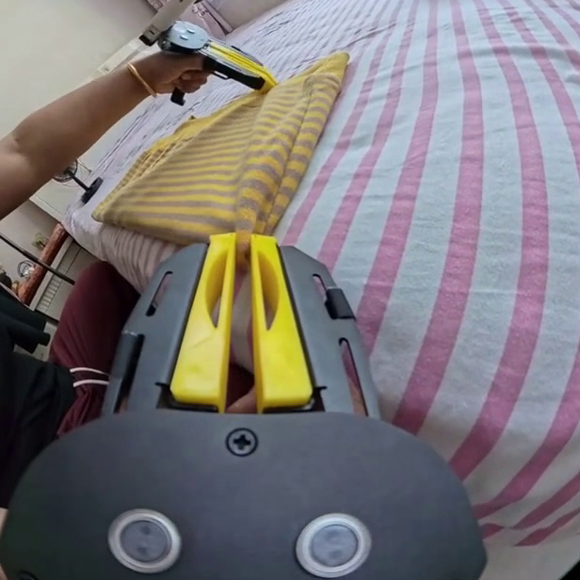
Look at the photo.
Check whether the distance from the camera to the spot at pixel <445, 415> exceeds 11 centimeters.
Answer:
yes
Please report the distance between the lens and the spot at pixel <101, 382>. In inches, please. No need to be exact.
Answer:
23 inches
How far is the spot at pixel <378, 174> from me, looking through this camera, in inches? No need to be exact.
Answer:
9 inches
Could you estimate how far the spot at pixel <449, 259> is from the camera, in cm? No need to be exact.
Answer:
17 centimeters
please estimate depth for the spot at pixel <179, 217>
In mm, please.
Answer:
333 millimeters
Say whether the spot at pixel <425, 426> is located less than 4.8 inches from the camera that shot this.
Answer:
no
